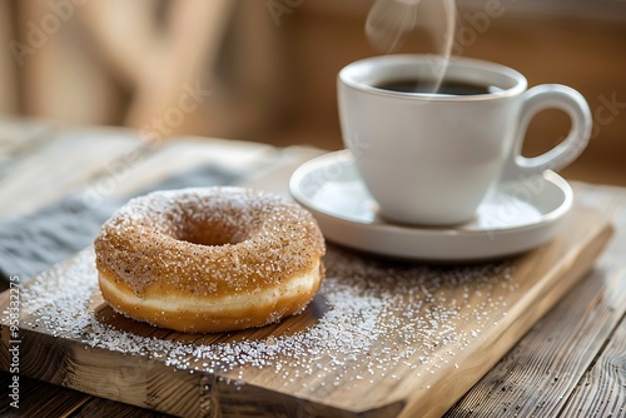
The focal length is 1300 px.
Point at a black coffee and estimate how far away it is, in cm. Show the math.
Location: (435, 88)
Edges: (374, 84), (497, 89)
Size in pixels = √((497 − 374)² + (89 − 84)²) = 123 px
Actual size ≈ 6.2 cm
Distance from the camera = focal length × actual size / size in pixels = 1300 × 6.2 / 123 = 65.5 cm
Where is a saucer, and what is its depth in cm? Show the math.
Location: (460, 243)
Edges: (294, 198), (557, 225)
Size in pixels = √((557 − 294)² + (225 − 198)²) = 264 px
Actual size ≈ 13.1 cm
Distance from the camera = focal length × actual size / size in pixels = 1300 × 13.1 / 264 = 64.5 cm
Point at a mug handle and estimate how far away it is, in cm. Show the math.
Location: (564, 147)
Edges: (517, 180), (574, 89)
Size in pixels = √((574 − 517)² + (180 − 89)²) = 107 px
Actual size ≈ 5.3 cm
Distance from the camera = focal length × actual size / size in pixels = 1300 × 5.3 / 107 = 64.4 cm
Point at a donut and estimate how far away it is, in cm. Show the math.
Location: (209, 259)
Edges: (97, 262), (322, 254)
Size in pixels = √((322 − 97)² + (262 − 254)²) = 225 px
Actual size ≈ 9.4 cm
Distance from the camera = focal length × actual size / size in pixels = 1300 × 9.4 / 225 = 54.3 cm
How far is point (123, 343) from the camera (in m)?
0.531
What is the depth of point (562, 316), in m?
0.606
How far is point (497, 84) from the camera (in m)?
0.651
